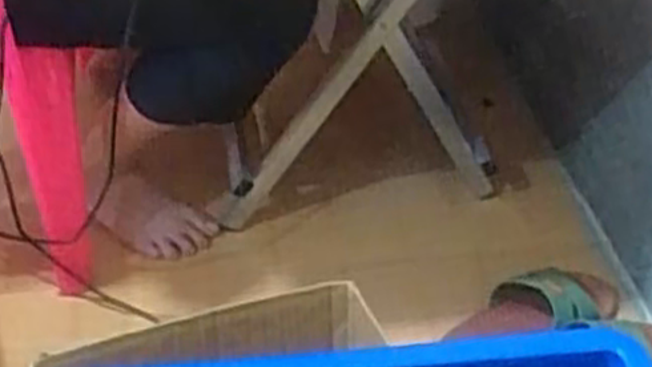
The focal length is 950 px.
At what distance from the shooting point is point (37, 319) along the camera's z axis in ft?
3.745

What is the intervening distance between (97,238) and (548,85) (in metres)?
0.757

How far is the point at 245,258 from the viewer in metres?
1.196

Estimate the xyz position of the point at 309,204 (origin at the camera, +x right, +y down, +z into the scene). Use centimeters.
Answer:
(-2.5, 2.8, 132.6)

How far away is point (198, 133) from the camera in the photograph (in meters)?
1.096

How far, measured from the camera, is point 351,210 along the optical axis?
1.268m

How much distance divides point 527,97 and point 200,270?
0.644 metres

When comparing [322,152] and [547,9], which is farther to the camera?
[547,9]

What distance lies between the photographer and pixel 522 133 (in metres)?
1.593

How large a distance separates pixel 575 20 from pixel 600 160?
253 millimetres

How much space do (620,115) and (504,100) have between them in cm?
36.7

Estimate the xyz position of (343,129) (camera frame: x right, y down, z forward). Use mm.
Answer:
(22, -70, 1218)

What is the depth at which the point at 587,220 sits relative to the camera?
50.54 inches

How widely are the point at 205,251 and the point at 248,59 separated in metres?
0.341

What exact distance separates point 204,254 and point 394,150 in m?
0.286

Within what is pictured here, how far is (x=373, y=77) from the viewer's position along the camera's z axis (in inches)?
44.67

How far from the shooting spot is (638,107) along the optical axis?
3.791ft

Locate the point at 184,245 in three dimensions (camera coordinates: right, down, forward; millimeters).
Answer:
(-184, 79, 1216)

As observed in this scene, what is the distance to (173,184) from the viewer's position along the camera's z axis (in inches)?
46.78
